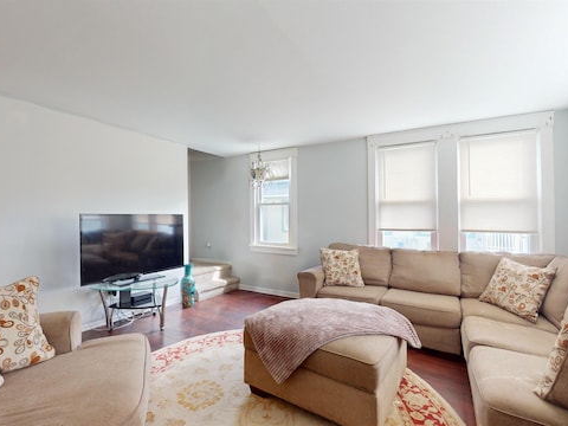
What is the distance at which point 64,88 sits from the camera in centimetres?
243

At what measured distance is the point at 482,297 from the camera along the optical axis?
2955 millimetres

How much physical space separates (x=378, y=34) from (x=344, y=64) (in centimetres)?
38

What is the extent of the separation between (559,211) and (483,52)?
2.20m

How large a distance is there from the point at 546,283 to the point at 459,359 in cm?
99

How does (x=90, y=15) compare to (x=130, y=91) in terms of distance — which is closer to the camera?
(x=90, y=15)

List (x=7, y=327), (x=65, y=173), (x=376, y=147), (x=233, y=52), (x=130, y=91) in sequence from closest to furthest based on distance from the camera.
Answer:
(x=7, y=327), (x=233, y=52), (x=130, y=91), (x=65, y=173), (x=376, y=147)

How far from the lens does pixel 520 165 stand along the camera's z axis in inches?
133

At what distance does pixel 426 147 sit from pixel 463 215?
97cm

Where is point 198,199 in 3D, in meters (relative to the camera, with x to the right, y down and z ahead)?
(-1.73, -0.27, 5.61)

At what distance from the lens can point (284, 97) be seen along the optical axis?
2.77 m

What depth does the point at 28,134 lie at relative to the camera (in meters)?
2.73

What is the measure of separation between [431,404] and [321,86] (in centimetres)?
257

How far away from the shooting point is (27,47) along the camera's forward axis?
1.85 metres

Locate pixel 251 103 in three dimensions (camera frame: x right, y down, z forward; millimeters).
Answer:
(-342, -1111, 2891)

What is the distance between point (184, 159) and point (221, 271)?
203 cm

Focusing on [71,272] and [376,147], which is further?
[376,147]

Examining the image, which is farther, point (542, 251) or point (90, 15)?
point (542, 251)

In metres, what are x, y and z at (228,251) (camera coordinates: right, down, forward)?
(-1.05, 0.71, 5.29)

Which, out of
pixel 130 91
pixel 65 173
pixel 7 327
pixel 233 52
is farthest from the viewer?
pixel 65 173

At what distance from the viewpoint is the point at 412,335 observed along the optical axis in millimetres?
2141

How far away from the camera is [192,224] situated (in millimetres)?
5699

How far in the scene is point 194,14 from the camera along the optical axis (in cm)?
161
